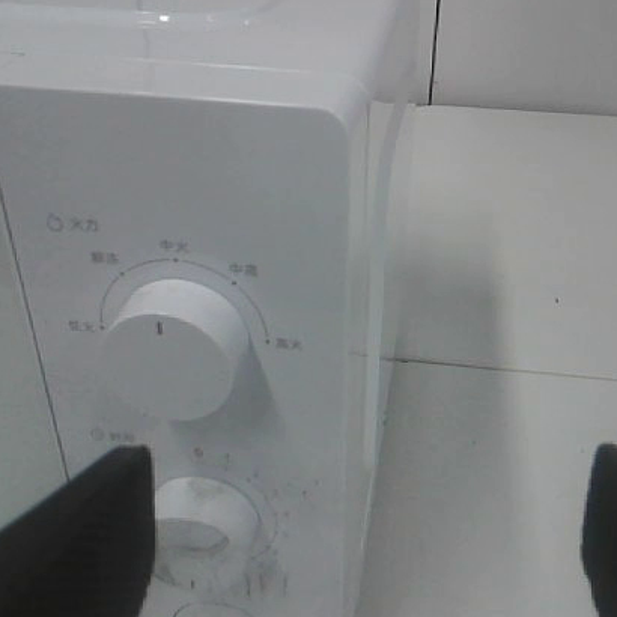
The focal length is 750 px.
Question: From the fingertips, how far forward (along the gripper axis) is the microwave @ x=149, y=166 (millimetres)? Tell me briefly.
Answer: Looks like 93 mm.

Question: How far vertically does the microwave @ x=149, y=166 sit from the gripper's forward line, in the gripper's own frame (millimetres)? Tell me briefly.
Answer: About 36 mm up.

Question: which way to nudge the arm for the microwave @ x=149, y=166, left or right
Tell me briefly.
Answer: Looks like left.

